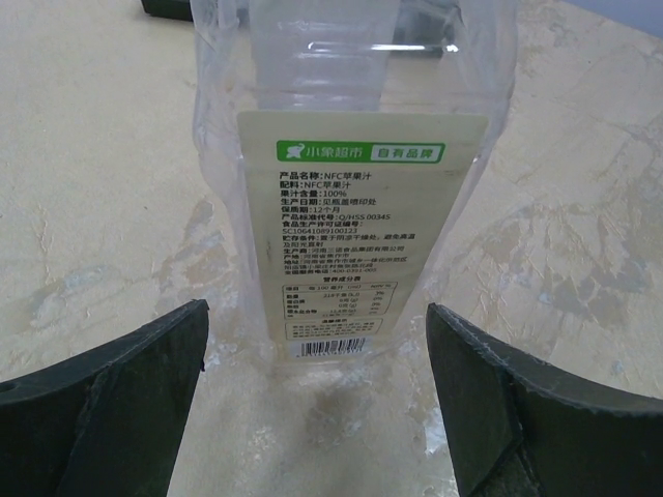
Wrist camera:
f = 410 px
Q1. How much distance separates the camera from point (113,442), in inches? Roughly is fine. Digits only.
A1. 3

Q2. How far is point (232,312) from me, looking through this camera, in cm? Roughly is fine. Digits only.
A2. 23

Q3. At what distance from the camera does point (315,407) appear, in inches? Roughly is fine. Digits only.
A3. 8

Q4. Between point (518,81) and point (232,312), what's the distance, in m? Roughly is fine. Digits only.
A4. 0.35

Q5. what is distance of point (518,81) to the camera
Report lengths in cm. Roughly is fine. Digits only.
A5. 39

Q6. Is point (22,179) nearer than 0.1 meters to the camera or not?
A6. Nope

